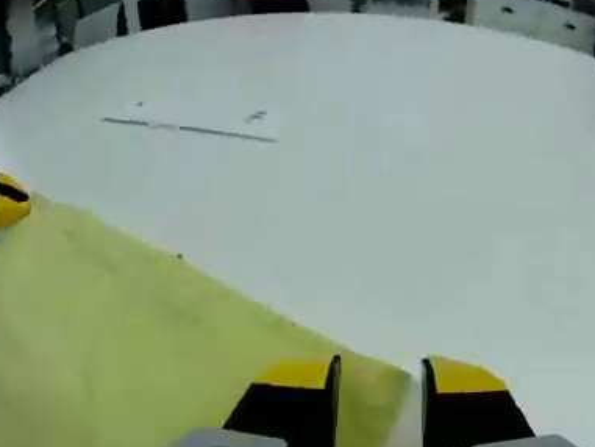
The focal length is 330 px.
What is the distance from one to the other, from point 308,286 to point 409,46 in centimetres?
45.3

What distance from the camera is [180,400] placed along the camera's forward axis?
126 mm

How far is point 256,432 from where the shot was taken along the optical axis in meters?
0.07

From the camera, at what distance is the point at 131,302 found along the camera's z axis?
0.17m

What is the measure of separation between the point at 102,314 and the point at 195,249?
2.87 inches

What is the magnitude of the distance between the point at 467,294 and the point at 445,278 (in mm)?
14

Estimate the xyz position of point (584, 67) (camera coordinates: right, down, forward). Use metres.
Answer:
(0.516, -0.292, 0.388)

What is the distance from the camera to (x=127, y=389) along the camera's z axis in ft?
0.43

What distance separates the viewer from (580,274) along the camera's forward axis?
137 millimetres

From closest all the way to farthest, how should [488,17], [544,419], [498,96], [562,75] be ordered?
1. [544,419]
2. [498,96]
3. [562,75]
4. [488,17]

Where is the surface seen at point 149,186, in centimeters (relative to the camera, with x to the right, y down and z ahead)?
(-12.5, -2.8, 25.5)

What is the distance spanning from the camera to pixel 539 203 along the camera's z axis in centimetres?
18.0

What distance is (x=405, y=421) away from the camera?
11.3 cm

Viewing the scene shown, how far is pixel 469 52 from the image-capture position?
41.9cm

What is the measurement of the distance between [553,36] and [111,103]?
83.79 inches

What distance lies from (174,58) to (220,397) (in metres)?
0.62

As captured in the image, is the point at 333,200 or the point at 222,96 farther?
the point at 222,96

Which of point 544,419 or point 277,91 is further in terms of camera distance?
point 277,91

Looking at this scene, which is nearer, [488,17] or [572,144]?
[572,144]

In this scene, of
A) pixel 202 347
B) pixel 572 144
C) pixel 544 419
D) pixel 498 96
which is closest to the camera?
pixel 544 419

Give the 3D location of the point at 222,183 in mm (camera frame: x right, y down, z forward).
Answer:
(-57, -29, 242)

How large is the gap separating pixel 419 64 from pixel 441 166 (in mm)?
235

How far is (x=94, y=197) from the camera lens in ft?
0.85
